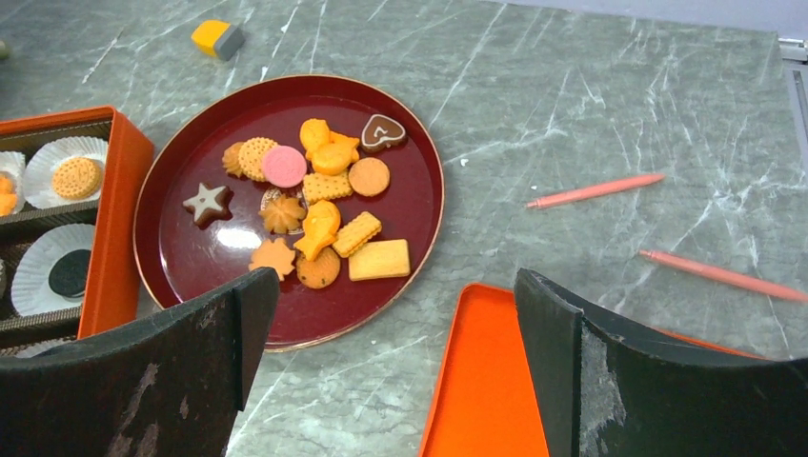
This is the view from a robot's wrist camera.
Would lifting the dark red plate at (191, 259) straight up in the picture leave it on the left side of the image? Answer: Yes.
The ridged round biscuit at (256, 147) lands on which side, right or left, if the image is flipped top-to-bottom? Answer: Left.
